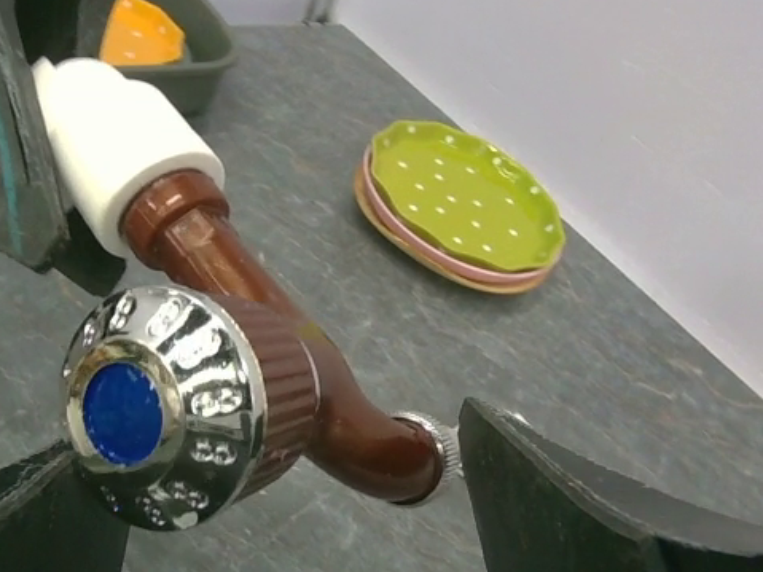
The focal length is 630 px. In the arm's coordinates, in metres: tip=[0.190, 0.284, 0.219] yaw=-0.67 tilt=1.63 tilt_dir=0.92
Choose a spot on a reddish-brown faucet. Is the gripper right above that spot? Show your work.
Reddish-brown faucet: pixel (284, 376)
Going straight down, the gripper lands at: (302, 415)
Error right in the picture ≈ -0.014 m
Error up in the picture ≈ -0.020 m (as if seen from straight overhead; perspective puts the point's pixel above the landing spot)
Picture right, in the arm's axes = (cos(yaw), sin(yaw)) = (cos(-0.67), sin(-0.67)) = (0.784, -0.621)
Picture up, in the arm's axes = (-sin(yaw), cos(yaw)) = (0.621, 0.784)
Move = error right * picture right + error up * picture up = -0.014 * (0.784, -0.621) + (-0.020) * (0.621, 0.784) = (-0.023, -0.007) m
New position = tip + move = (0.190, 0.284) + (-0.023, -0.007) = (0.167, 0.277) m
Length of the move = sqrt((-0.023)^2 + (-0.007)^2) = 0.024 m
Lined up (within 0.02 m)? 0.024 >= 0.02, so no
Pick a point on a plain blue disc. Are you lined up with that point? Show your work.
Plain blue disc: pixel (125, 407)
Going straight down, the gripper lands at: (302, 415)
Error right in the picture ≈ -0.039 m
Error up in the picture ≈ -0.030 m
Picture right, in the arm's axes = (cos(yaw), sin(yaw)) = (cos(-0.67), sin(-0.67)) = (0.784, -0.621)
Picture up, in the arm's axes = (-sin(yaw), cos(yaw)) = (0.621, 0.784)
Move = error right * picture right + error up * picture up = -0.039 * (0.784, -0.621) + (-0.030) * (0.621, 0.784) = (-0.049, 0.001) m
New position = tip + move = (0.190, 0.284) + (-0.049, 0.001) = (0.141, 0.285) m
Length of the move = sqrt((-0.049)^2 + 0.001^2) = 0.049 m
Lined up (within 0.02 m)? 0.049 >= 0.02, so no
